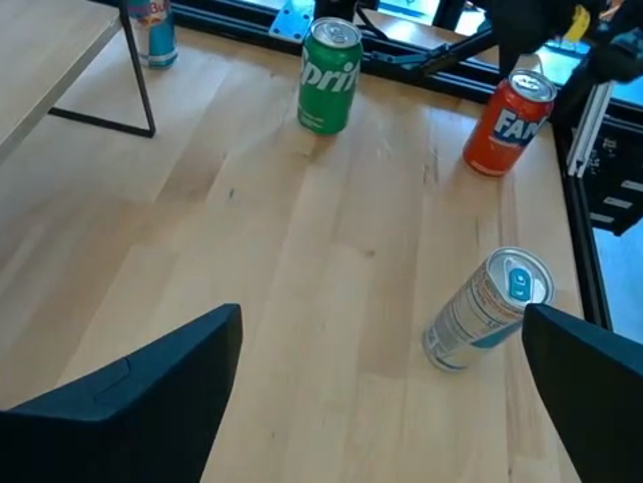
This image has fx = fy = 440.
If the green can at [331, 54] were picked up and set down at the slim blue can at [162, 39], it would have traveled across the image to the left.
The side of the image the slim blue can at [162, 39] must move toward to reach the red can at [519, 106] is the right.
